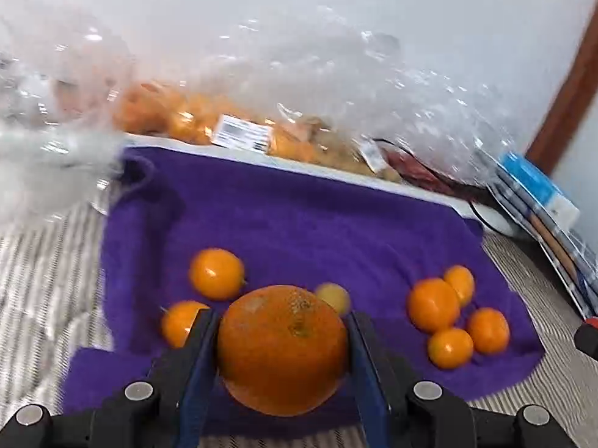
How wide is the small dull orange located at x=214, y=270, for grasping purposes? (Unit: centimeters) Maybe 3.6 cm.
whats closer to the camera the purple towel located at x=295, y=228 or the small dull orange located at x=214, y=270 Looks like the small dull orange.
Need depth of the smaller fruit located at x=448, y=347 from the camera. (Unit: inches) It's 9.6 in away.
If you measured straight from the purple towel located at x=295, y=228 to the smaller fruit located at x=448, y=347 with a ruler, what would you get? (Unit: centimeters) Roughly 16.2 cm.
